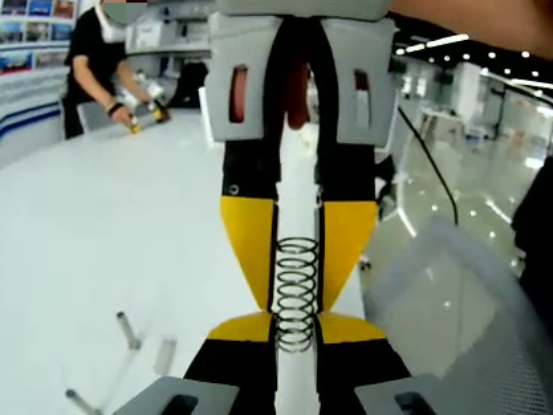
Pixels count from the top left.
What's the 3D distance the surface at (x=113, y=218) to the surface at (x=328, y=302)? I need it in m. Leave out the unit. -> 0.547
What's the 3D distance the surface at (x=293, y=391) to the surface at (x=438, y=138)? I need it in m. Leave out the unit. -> 5.854
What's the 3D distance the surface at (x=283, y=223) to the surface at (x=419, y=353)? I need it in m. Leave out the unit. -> 0.364
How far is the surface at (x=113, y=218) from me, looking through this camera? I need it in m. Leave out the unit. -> 0.518
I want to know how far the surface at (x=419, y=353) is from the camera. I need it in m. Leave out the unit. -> 0.274
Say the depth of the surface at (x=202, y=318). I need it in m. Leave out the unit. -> 0.334
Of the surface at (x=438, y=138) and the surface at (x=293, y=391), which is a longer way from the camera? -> surface at (x=438, y=138)
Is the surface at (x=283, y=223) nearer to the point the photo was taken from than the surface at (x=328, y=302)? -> No
